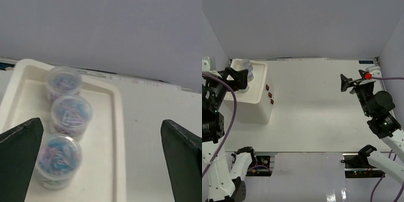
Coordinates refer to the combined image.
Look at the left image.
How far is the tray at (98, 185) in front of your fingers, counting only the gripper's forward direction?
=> 2.1 centimetres.
